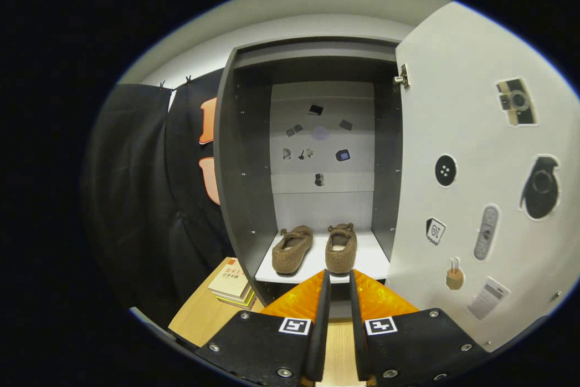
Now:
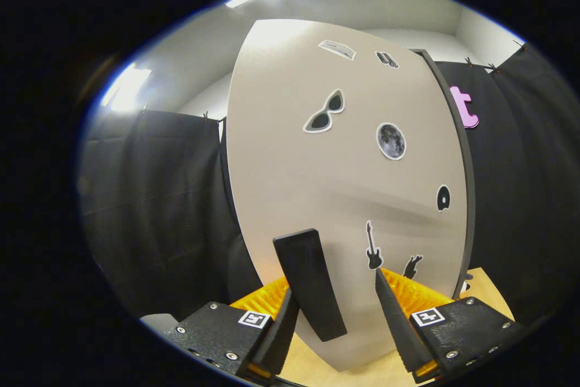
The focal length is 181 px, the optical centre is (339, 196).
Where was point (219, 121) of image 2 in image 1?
[173, 90]
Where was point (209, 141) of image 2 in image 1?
[157, 111]
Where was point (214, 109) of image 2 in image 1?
[172, 78]
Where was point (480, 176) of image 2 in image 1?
hidden
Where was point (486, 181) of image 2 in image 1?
hidden
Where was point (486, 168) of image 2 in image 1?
hidden
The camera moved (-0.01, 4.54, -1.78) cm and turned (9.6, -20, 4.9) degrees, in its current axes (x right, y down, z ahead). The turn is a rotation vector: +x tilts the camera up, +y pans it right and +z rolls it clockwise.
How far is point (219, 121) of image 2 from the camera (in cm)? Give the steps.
Same point in image 1: (173, 90)
Lens distortion: too large to triangulate
Depth by eye ≈ 103.7 cm
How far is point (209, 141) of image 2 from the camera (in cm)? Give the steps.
Same point in image 1: (157, 111)
Lens distortion: too large to triangulate
Depth by eye ≈ 95.5 cm
